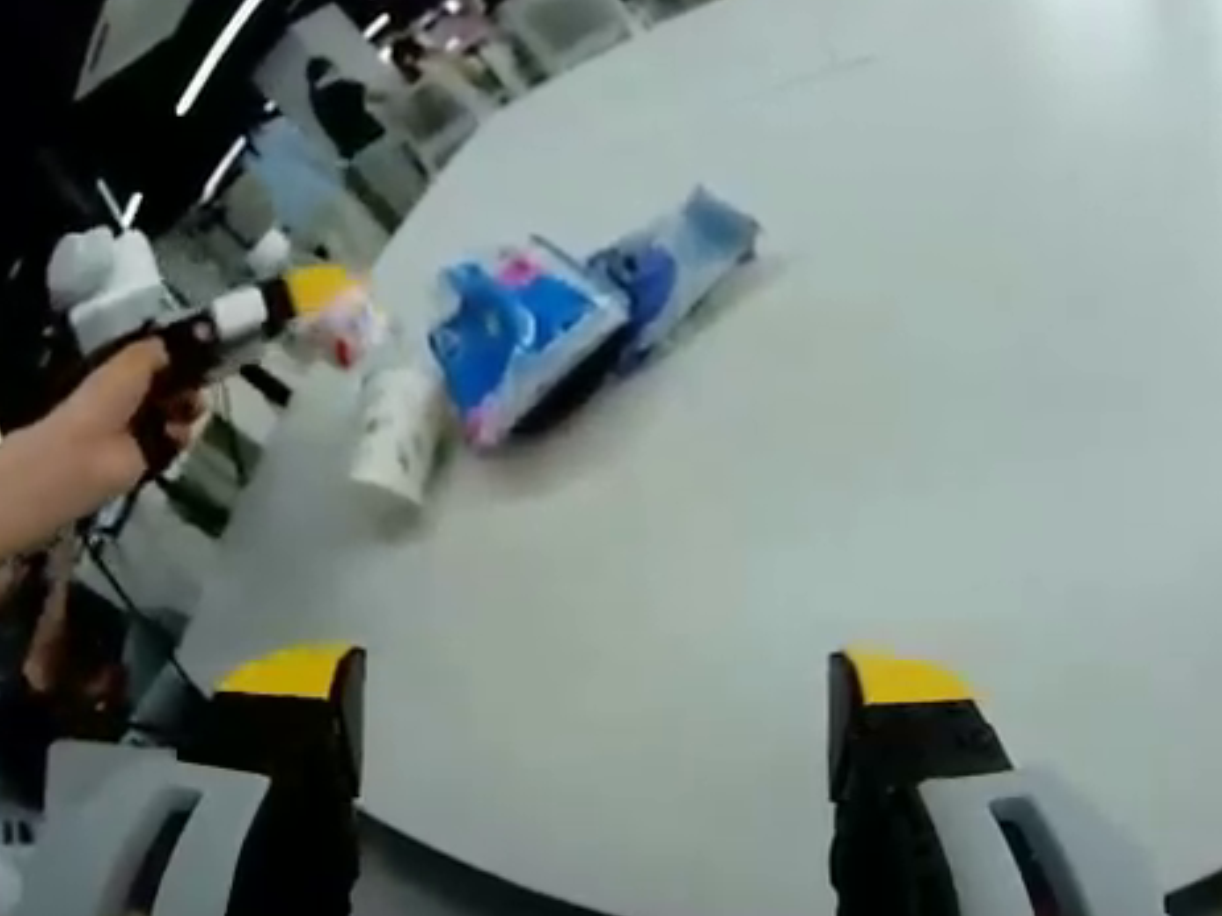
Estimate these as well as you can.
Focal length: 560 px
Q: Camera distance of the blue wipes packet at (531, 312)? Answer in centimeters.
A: 29.6
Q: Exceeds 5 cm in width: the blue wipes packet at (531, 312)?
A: yes
